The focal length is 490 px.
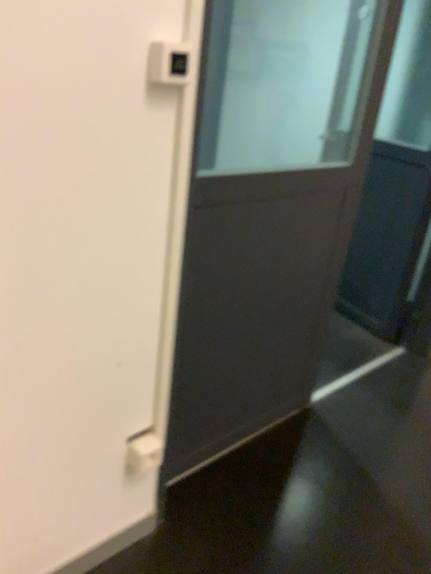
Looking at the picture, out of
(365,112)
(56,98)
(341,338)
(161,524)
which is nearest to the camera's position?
(56,98)

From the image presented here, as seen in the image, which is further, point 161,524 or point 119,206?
point 161,524

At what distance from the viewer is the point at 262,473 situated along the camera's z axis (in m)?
1.75

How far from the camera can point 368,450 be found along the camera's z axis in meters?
1.91

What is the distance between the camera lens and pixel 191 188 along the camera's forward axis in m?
1.12

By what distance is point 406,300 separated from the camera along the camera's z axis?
2.73 m

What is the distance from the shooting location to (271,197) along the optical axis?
1473 millimetres

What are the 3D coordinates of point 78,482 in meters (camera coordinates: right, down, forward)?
(-0.34, 0.50, 1.21)

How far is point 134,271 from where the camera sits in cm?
107

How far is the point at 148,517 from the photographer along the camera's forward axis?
1.47m

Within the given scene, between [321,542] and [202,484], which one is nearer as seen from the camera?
[321,542]

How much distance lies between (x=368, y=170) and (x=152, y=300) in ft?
6.27

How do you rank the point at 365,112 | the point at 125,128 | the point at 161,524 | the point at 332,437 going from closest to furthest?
the point at 125,128, the point at 161,524, the point at 365,112, the point at 332,437

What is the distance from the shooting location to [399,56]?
247cm

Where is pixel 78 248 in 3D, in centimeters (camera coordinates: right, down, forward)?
(-27, -6, 96)

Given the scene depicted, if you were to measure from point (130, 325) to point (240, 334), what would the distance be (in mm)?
584

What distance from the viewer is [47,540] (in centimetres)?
120

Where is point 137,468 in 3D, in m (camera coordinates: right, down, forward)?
(-0.21, 0.51, 1.33)

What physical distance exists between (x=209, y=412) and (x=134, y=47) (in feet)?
4.03

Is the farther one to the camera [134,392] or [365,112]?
[365,112]

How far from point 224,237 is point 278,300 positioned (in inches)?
16.8

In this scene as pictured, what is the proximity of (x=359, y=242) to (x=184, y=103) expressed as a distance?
1.96m

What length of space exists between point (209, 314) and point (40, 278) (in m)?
0.65
